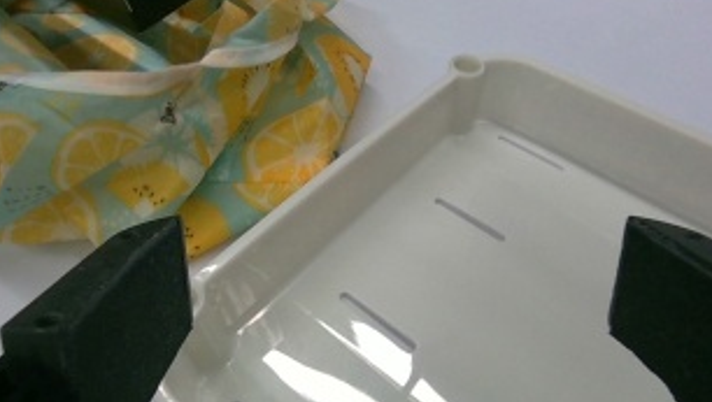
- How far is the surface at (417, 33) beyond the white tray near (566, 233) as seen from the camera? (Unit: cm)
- Roughly 10.0 cm
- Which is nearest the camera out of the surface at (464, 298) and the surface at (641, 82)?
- The surface at (464, 298)
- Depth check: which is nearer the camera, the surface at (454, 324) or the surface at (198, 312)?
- The surface at (198, 312)
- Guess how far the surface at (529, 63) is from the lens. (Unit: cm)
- Roughly 23.4 cm
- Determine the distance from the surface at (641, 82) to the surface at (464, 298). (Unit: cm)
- Roughly 18.4 cm
